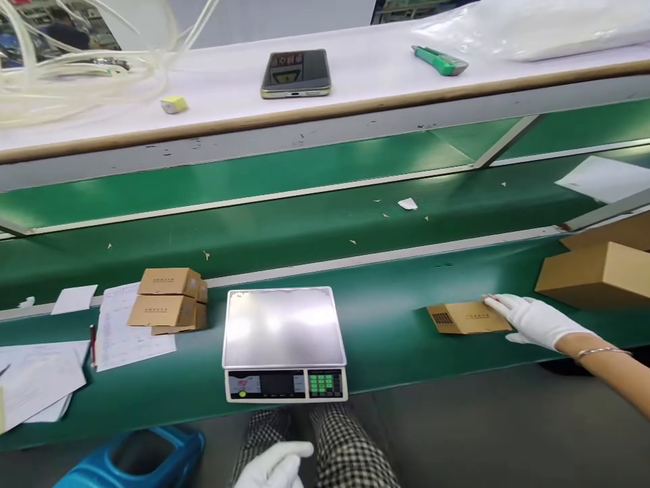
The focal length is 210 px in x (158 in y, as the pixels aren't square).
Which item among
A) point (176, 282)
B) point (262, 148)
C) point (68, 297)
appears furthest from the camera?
point (68, 297)

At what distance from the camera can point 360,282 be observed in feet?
2.25

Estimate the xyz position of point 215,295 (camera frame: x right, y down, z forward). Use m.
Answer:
(-0.329, 0.205, 0.581)

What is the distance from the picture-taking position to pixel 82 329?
47.1 cm

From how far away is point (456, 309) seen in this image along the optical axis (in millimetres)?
627

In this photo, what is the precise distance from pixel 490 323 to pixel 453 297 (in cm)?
13.3

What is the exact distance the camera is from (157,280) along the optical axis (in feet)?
1.45

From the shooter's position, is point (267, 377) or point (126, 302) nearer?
point (267, 377)

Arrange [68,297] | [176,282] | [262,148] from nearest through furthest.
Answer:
[262,148] < [176,282] < [68,297]

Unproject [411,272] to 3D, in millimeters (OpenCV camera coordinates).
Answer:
(247, 117, 740)

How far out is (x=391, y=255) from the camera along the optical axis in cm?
80.1

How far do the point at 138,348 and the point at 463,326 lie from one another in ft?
2.78

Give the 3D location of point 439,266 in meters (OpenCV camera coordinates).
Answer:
(0.337, 0.092, 0.780)

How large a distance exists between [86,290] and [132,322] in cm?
38.2

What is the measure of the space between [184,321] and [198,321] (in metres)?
0.08

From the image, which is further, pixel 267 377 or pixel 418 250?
pixel 418 250

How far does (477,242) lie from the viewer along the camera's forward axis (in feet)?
2.92

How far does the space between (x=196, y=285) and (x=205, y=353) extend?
0.26m

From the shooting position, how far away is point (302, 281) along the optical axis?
65.5 centimetres

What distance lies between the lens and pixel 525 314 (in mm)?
574

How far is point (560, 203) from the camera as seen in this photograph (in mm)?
1094

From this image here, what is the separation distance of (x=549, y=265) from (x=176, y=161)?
1.11 m
